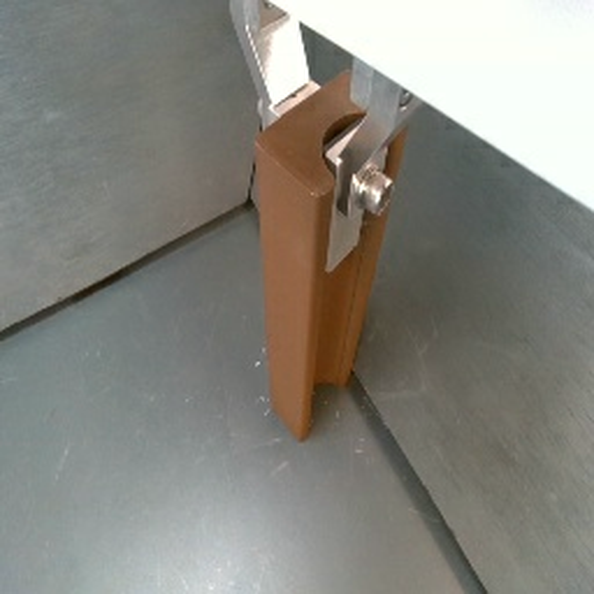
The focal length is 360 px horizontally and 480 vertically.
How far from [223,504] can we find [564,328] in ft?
0.61

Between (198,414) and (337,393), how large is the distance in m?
0.09

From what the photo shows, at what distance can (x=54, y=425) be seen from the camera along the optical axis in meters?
0.23

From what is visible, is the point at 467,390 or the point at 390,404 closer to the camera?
the point at 467,390

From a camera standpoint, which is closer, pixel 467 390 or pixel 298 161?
pixel 298 161

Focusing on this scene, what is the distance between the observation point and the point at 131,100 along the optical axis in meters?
0.27

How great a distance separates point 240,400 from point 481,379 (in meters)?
0.14

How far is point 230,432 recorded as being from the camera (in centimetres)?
22.7

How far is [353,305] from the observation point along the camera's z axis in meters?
0.19

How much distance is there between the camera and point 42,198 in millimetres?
258

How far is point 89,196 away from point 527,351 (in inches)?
11.46

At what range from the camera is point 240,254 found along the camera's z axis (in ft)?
0.97

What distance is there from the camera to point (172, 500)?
0.685 feet

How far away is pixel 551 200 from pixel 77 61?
0.31m

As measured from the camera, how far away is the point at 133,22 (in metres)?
0.27

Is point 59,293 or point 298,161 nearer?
point 298,161

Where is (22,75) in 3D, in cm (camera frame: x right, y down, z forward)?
(-18.4, -11.5, 24.7)

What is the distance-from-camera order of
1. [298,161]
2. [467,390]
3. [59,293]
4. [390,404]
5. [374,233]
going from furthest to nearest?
[59,293] → [390,404] → [467,390] → [374,233] → [298,161]

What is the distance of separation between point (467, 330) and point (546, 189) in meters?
0.06

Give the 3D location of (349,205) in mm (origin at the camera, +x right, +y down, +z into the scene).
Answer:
(20, -24, 126)

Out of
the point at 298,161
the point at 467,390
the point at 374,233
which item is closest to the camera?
the point at 298,161

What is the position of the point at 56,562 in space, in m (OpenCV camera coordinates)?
(-0.126, 0.107, 0.195)

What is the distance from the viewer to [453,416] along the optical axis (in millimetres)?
192
